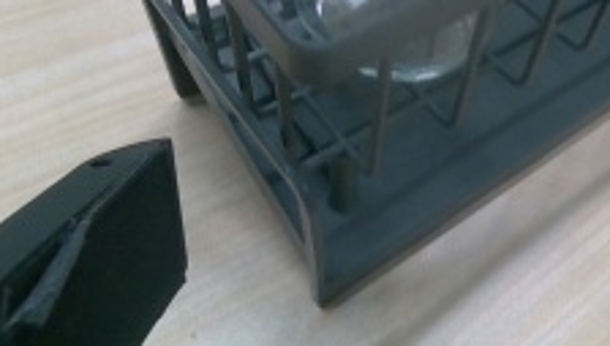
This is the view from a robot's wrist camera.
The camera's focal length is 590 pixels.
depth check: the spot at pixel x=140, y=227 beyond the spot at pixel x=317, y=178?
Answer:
No.
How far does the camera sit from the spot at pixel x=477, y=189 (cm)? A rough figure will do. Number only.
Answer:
18
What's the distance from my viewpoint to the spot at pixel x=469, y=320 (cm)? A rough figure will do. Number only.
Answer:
17
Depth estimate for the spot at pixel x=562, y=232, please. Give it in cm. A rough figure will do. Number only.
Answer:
19
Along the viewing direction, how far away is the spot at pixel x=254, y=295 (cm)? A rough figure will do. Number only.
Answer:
18
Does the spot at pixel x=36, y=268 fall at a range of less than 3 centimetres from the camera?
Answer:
No.
